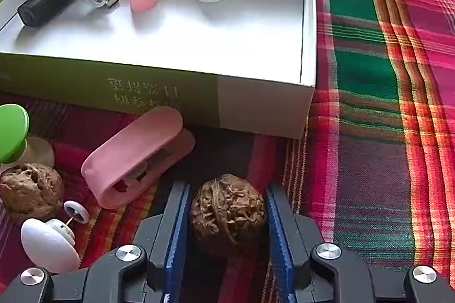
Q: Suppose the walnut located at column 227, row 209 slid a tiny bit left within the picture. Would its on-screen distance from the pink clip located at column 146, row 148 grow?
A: no
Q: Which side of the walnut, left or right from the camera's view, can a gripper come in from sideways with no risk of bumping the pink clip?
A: right
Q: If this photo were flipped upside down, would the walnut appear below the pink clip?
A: no
